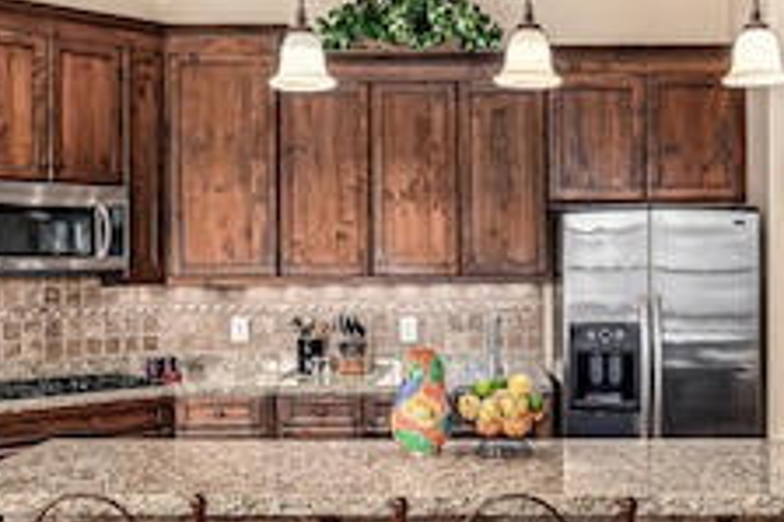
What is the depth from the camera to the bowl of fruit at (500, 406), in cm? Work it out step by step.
Edge pixels: (452, 405), (546, 405)
Real size across the line of sight ≈ 23.8 cm
Size in pixels = 546 - 452 = 94 px
Focal length ≈ 1040 px
Depth = focal length × real size / size in pixels = 1040 × 23.8 / 94 = 263.3 cm
